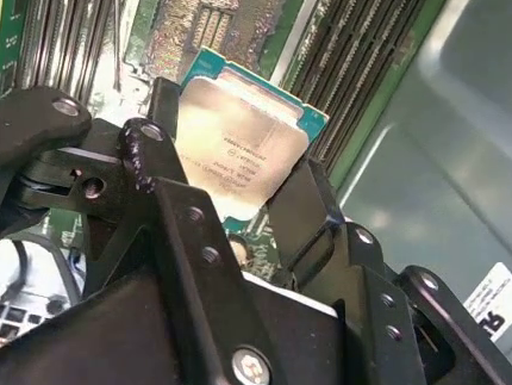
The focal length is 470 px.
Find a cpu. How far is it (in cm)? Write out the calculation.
Pixel: (247, 147)
Edges: (180, 96), (285, 178)
Apparent size = √((285 − 180)² + (178 − 96)²) = 133 px
Real size ≈ 4.1 cm
Distance = focal length × real size ÷ apparent size = 470 × 4.1 ÷ 133 = 14.5 cm
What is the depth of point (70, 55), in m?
0.211
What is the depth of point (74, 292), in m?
0.235
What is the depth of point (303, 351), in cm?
7.8
